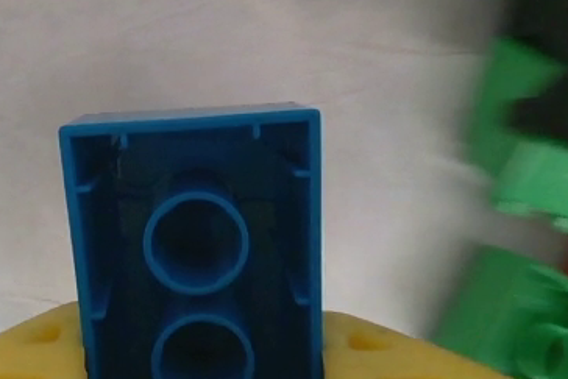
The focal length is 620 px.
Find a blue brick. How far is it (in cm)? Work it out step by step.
Position in the image: (191, 370)
Edge pixels: (80, 304), (320, 292)
Size in the image = sqrt((320 - 80)^2 + (304 - 292)^2) = 240 px
True size ≈ 3.0 cm
Distance from the camera = focal length * true size / size in the image = 620 * 3.0 / 240 = 7.8 cm
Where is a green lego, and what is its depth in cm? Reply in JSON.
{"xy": [520, 317], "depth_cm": 13.3}
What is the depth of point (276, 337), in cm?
9.1
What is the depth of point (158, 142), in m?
0.090
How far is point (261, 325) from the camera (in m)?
0.092
